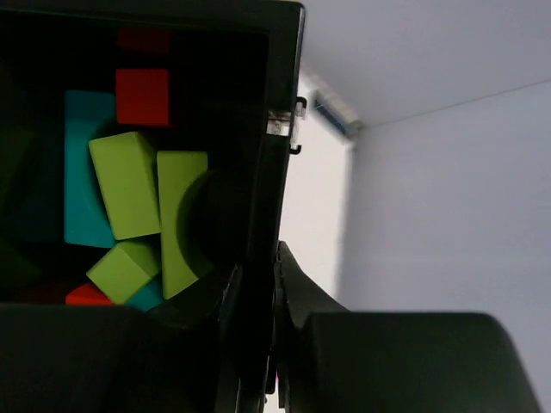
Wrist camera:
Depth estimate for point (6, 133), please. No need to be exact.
13 cm.

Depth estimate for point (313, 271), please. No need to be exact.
46 cm.

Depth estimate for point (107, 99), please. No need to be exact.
15 cm.

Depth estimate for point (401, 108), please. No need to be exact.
54 cm.

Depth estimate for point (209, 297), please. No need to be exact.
8 cm.

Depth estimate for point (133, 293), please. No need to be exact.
16 cm.

